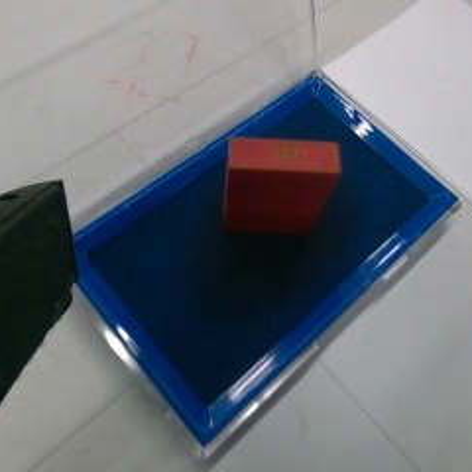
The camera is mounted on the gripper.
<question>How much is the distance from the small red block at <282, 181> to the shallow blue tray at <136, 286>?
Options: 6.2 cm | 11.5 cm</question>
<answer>6.2 cm</answer>
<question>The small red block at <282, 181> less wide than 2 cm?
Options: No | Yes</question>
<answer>No</answer>
